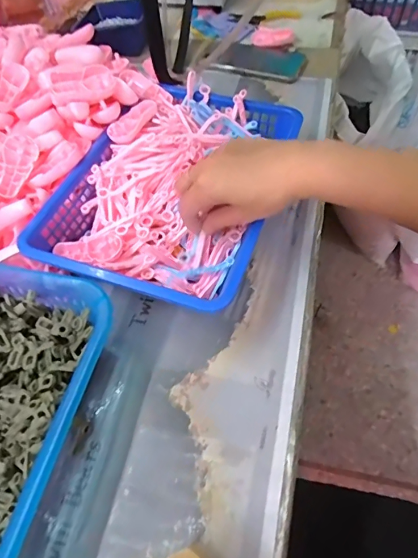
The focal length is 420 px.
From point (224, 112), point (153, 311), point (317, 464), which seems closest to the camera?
point (153, 311)

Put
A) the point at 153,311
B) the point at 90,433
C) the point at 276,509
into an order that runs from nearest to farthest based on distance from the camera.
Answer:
1. the point at 276,509
2. the point at 90,433
3. the point at 153,311

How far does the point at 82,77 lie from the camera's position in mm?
465

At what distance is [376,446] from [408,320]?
381 millimetres

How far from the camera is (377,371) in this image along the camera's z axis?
43.52 inches

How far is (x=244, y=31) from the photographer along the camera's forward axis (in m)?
0.708

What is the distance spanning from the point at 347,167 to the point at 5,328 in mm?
310

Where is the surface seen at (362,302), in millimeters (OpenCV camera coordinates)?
(445, 67, 1221)

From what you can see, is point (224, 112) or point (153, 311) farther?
point (224, 112)

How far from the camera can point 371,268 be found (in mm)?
1271

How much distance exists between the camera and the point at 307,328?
40.3 cm

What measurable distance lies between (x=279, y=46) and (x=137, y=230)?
16.92 inches

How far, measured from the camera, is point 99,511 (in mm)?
322

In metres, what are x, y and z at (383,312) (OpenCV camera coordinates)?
(0.500, 0.097, 1.204)

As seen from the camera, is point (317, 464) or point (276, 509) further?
point (317, 464)

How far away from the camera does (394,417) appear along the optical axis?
1.038m

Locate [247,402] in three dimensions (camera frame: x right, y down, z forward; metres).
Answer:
(0.034, 0.107, 0.364)

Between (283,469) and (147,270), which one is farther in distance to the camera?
(147,270)

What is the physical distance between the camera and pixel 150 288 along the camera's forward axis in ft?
1.173

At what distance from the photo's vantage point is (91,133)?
0.479 m

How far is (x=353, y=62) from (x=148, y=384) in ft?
3.595

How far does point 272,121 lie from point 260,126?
0.053 ft

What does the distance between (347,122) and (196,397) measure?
0.780 metres
